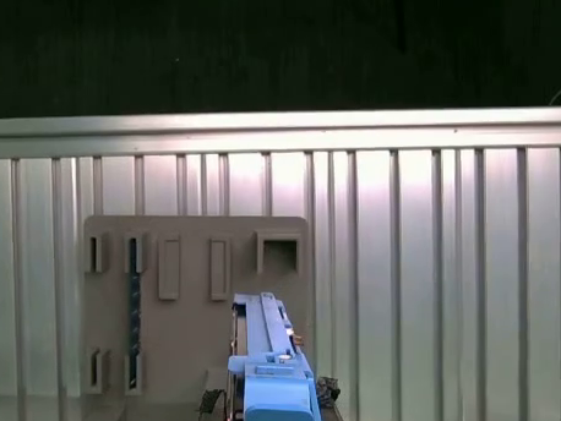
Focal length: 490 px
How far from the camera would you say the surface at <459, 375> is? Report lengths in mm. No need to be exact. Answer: 471
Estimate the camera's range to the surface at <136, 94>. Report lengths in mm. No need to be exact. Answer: 1238
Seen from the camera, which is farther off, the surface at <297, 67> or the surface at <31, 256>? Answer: surface at <297, 67>
